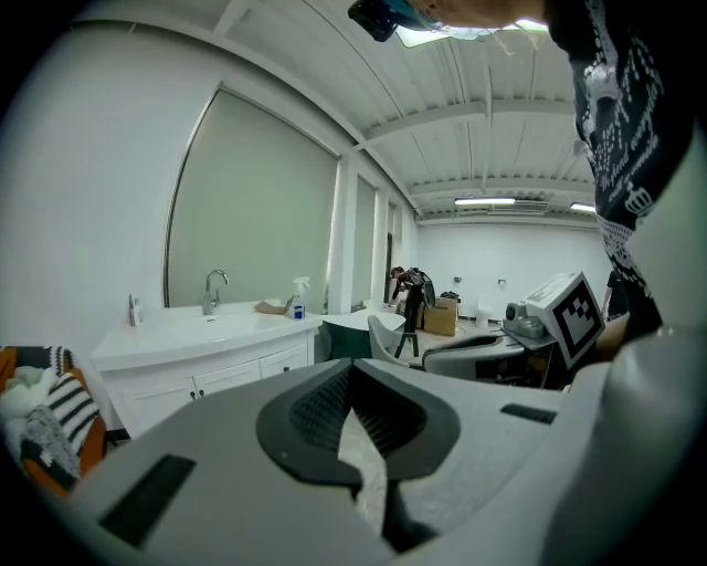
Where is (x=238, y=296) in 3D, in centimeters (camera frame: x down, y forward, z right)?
(12.5, 110.5, -84.9)

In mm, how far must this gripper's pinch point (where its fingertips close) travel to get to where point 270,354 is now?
765

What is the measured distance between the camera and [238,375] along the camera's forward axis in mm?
560

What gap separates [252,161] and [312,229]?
0.869 meters

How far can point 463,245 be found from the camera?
12.154 ft

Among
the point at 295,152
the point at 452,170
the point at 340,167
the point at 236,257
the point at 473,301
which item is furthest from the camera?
the point at 473,301

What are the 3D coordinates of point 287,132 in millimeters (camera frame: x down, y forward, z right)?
(-1517, 1287, -640)

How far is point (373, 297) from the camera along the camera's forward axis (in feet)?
9.675

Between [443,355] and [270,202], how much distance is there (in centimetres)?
156.6

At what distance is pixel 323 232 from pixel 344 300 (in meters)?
0.838

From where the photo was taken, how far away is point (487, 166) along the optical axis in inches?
77.44

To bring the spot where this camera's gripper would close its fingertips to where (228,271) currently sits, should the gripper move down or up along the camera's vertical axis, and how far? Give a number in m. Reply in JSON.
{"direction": "up", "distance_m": 0.118}

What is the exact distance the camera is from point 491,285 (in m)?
3.357

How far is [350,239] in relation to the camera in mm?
2038

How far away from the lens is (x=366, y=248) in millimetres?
2720

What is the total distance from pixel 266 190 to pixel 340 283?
1.231 metres

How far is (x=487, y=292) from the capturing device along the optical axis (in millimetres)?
3388

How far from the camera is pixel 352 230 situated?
2063 millimetres

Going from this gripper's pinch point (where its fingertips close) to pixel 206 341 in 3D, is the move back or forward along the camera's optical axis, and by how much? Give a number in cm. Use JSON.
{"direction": "forward", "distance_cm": 34.4}

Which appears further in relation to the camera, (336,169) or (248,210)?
(336,169)

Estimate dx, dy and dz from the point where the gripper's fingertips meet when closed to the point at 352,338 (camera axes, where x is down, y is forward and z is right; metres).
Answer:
(0.408, 1.145, 0.011)

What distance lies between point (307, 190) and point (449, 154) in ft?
7.652

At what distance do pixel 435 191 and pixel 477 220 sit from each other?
1.575 meters

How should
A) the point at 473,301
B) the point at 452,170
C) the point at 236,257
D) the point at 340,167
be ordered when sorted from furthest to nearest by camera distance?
the point at 473,301, the point at 452,170, the point at 340,167, the point at 236,257

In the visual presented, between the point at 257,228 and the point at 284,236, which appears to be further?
the point at 284,236

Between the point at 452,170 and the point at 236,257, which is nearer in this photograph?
the point at 236,257

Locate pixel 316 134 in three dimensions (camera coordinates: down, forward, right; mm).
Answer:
(-1709, 1536, -397)
